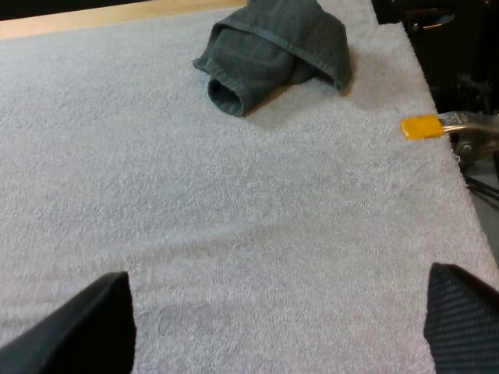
Is the width of the yellow clip above 0.024 meters? yes
